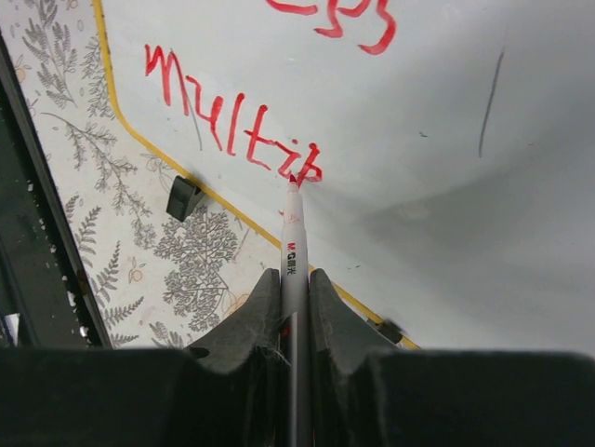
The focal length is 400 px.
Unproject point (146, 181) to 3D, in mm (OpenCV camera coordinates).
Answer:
(-106, -30, 282)

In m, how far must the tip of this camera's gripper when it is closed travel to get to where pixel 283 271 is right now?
0.010

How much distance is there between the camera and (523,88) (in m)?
0.118

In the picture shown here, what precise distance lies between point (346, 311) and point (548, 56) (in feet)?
0.291

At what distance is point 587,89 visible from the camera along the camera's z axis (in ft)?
0.358

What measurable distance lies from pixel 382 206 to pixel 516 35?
8.2 centimetres

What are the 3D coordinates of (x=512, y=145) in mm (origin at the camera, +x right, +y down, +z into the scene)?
(70, -25, 129)

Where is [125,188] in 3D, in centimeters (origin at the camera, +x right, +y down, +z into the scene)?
(-12.2, -2.5, 28.4)

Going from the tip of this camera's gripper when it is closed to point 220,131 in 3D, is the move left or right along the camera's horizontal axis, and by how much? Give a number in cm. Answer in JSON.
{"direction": "left", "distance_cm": 3.9}

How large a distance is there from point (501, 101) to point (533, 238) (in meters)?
0.053

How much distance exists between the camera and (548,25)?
105 millimetres

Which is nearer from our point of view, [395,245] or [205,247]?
[395,245]

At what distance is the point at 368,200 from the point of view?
0.582 feet

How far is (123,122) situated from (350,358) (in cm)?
24.7

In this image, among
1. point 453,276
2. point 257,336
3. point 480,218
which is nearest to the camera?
point 257,336

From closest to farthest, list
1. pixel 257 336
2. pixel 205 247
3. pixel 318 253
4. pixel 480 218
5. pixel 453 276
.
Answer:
1. pixel 257 336
2. pixel 480 218
3. pixel 453 276
4. pixel 318 253
5. pixel 205 247

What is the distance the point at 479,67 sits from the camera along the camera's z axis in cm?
12.1

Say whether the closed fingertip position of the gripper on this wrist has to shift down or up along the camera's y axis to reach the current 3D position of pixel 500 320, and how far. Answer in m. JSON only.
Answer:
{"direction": "down", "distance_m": 0.023}

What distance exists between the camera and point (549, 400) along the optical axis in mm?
30

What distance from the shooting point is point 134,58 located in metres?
0.213

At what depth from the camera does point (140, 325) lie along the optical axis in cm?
28.4

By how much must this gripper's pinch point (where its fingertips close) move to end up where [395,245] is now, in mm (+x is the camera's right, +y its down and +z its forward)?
(46, -10, 36)

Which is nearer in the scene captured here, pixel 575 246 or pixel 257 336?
pixel 257 336

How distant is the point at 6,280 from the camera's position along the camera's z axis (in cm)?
30.1

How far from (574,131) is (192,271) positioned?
0.229 metres

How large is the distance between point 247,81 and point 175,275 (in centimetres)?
15.6

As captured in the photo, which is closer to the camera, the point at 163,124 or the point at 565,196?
the point at 565,196
